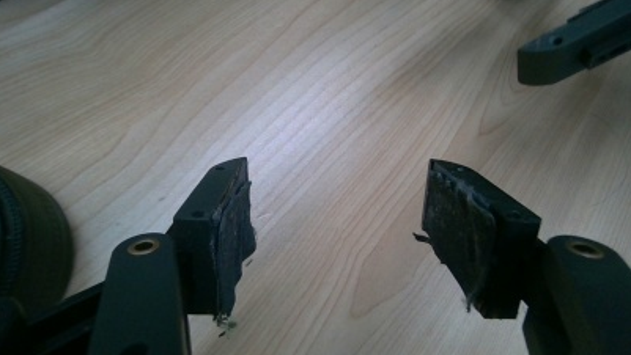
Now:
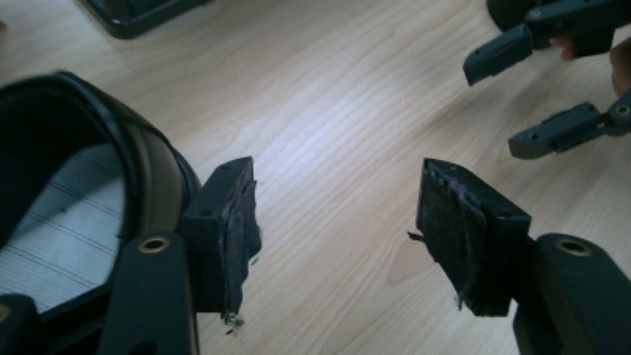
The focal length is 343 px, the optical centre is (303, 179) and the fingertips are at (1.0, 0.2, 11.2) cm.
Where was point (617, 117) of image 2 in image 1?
out of view
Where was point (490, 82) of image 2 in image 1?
[457, 40]
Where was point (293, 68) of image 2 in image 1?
[201, 40]
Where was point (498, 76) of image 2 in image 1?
[467, 31]
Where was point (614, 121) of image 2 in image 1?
out of view
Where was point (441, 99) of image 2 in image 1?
[401, 64]
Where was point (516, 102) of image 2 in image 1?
[493, 60]
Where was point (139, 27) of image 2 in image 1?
out of view
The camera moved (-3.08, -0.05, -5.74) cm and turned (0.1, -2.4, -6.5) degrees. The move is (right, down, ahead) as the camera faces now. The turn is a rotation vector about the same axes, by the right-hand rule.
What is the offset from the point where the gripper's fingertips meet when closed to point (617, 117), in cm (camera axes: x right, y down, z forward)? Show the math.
Match in image 1: out of view, so can't triangulate
Depth by eye: about 17.2 cm
Right of the camera: about 15.9 cm
Down from the camera: about -3.2 cm
From the fingertips = (right, down, depth) - fingertips = (15.9, -3.2, 17.2) - (1.0, 0.2, 11.2) = (14.9, -3.4, 6.0) cm
Would closing now pinch that exact spot? no
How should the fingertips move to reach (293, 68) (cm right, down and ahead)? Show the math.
Match in image 1: (201, 40)
Lens distortion: small
Corrected for the turn = (201, 40) rotated by (-0.1, 2.4, 6.5) degrees = (233, 32)
Shift in x = 233 - 293 = -60 px
Pixels from centre = 233 - 303 = -70 px
Depth = (focal length * move right - pixels from centre * move ahead) / shift = (343 * (-3.08) - (-70) * (-5.74)) / (-60) = (-1056.44 - 401.8) / (-60) = -1458.24 / (-60) = 24.3 cm
Right of the camera = (x - centre x) * depth / focal length = (293 - 303) * 24.3 / 343 = -0.7 cm
Down from the camera = (y - centre y) * depth / focal length = (68 - 179) * 24.3 / 343 = -7.9 cm
From the fingertips = (right, down, depth) - fingertips = (-0.7, -7.9, 24.3) - (1.0, 0.2, 11.2) = (-1.7, -8.1, 13.1) cm
Would closing now pinch that exact spot? no
